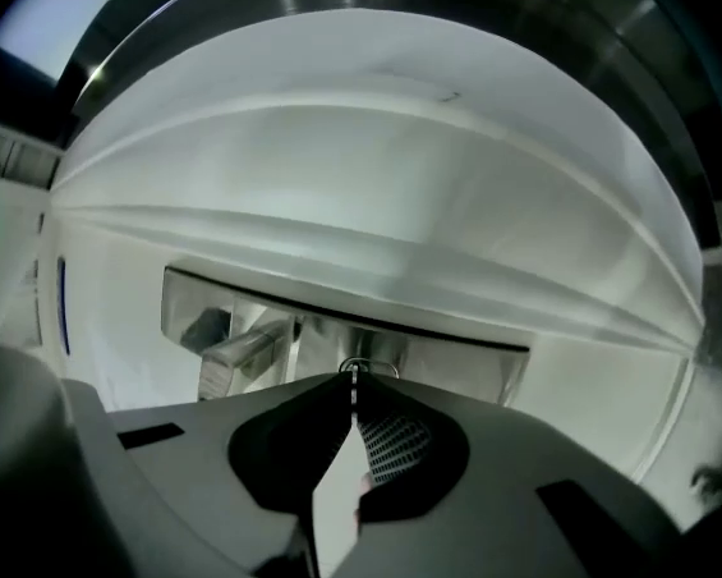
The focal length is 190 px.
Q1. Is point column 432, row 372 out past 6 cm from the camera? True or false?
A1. True.

